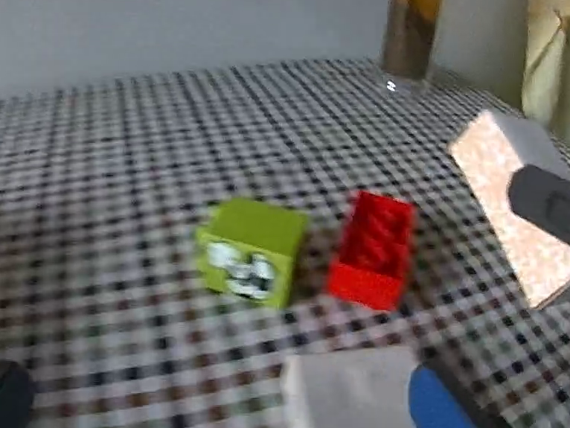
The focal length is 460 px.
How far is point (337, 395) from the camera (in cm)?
14.0
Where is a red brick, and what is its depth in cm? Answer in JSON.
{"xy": [370, 259], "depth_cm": 20.0}
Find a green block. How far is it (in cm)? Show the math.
Position in the image: (251, 251)
Opposite edges: (193, 238), (295, 262)
Size in pixels = √((295 − 193)² + (262 − 238)²) = 105 px
Actual size ≈ 4.4 cm
Distance = focal length × actual size / size in pixels = 460 × 4.4 / 105 = 19.3 cm
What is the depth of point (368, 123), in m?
0.35
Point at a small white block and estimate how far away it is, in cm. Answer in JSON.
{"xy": [344, 411], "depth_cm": 13.6}
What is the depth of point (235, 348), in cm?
18.0
